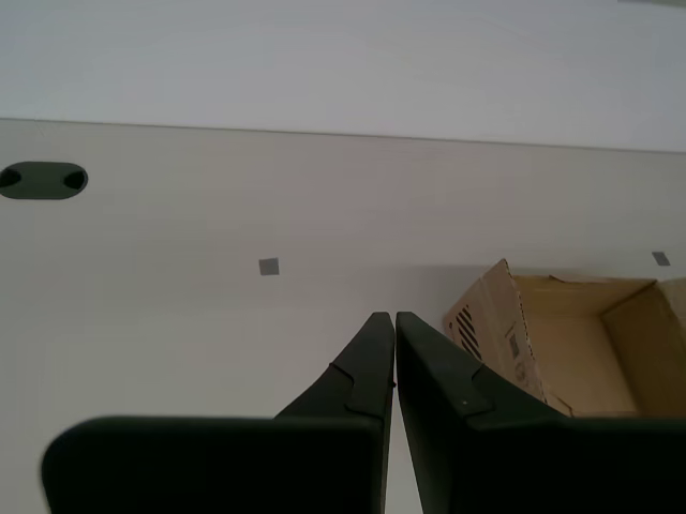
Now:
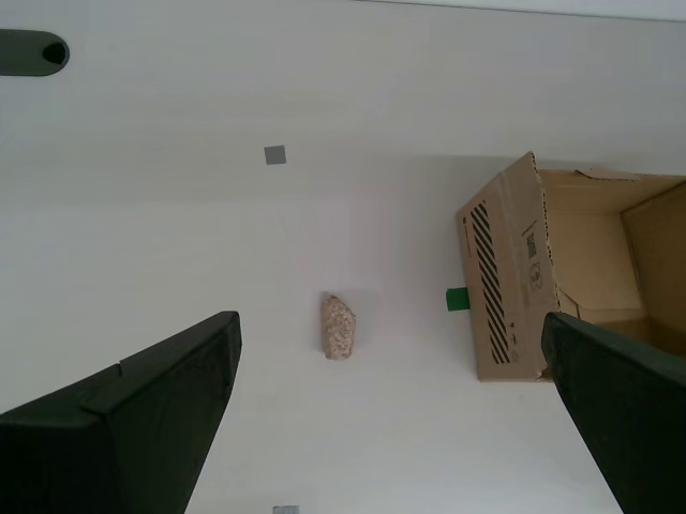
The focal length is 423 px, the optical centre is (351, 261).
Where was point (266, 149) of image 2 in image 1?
[260, 261]
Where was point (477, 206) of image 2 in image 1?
[461, 310]
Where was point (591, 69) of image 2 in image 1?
[553, 188]
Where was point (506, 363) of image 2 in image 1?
hidden
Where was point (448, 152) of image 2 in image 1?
[431, 262]
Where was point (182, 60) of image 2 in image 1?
[188, 184]
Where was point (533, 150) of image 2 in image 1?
[509, 259]
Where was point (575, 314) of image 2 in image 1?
[567, 414]
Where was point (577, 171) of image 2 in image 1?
[551, 276]
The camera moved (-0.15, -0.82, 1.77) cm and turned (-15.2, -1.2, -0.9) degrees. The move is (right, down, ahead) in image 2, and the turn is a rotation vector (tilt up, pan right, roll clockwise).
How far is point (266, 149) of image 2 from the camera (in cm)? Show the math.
Match in image 1: (260, 261)
Lens distortion: small
Without the rotation = (260, 261) rotated by (15.2, 1.2, 0.9) degrees = (267, 145)
Parallax in y = 145 - 149 = -4 px, too small to triangulate
Depth by eye ~ 48.0 cm
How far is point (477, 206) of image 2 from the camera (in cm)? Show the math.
Match in image 1: (461, 310)
Lens distortion: small
Without the rotation = (461, 310) rotated by (15.2, 1.2, 0.9) degrees = (471, 199)
Parallax in y = 199 - 206 = -7 px, too small to triangulate
Depth by eye ~ 44.2 cm
